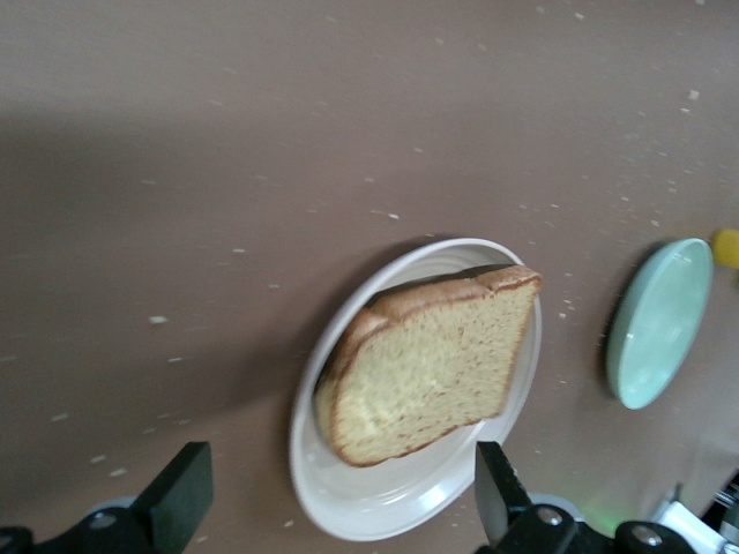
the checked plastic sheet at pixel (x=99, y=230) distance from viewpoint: no checked plastic sheet visible
plate pixel: (x=381, y=501)
